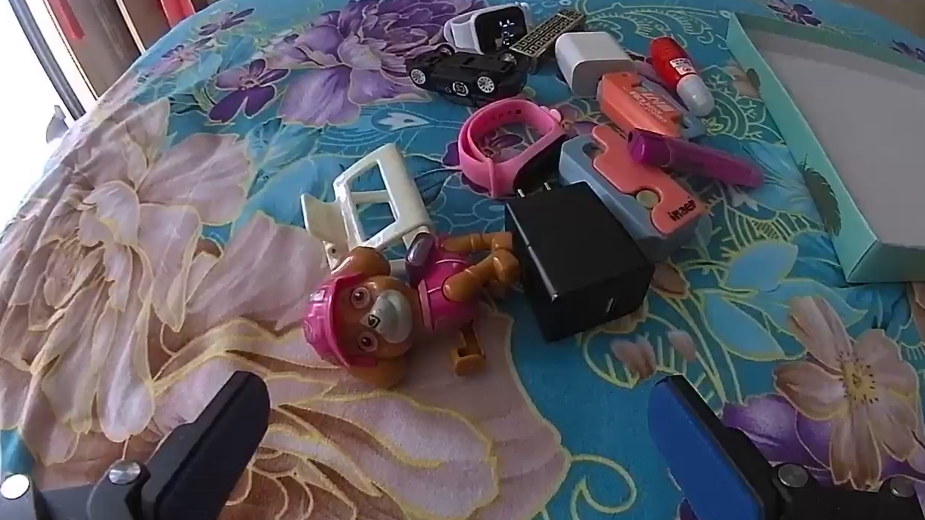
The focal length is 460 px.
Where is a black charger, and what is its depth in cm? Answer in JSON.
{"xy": [578, 265], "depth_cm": 15.3}
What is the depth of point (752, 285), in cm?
16.7
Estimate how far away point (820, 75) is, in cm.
26.3
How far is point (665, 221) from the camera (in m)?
0.17
